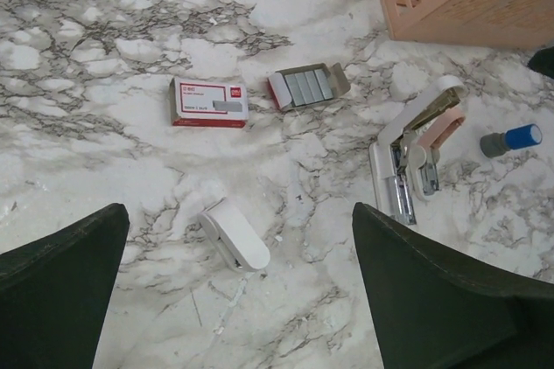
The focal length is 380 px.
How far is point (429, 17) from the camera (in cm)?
44.4
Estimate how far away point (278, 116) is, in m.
0.384
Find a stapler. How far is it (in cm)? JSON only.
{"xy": [404, 150], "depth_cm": 39.5}
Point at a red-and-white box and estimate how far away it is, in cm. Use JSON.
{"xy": [208, 104], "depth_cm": 33.7}
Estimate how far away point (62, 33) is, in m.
0.311
